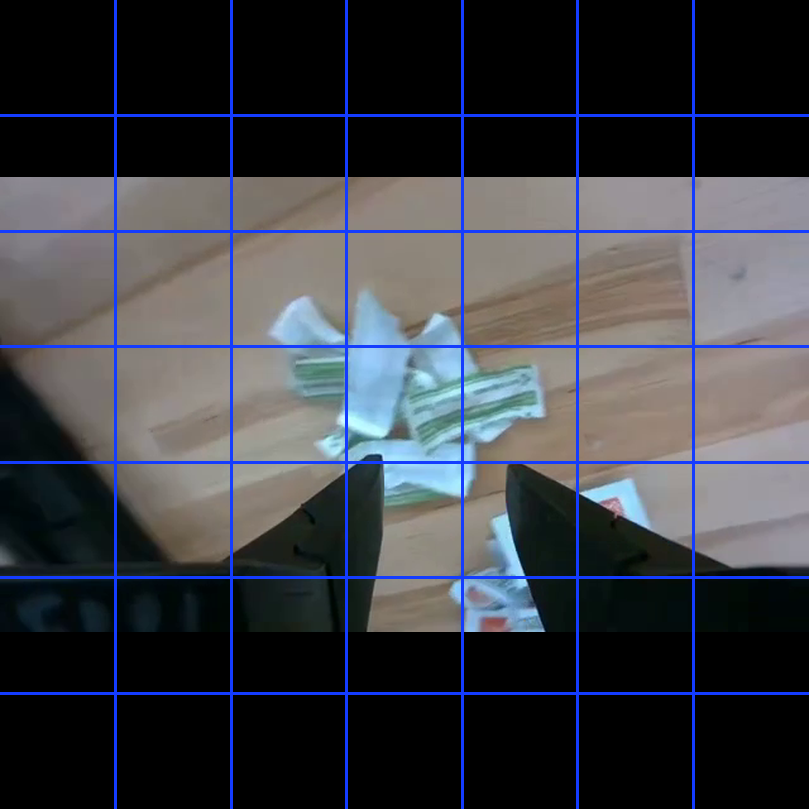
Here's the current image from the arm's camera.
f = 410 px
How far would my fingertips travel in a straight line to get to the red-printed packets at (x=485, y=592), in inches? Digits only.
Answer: 4.6
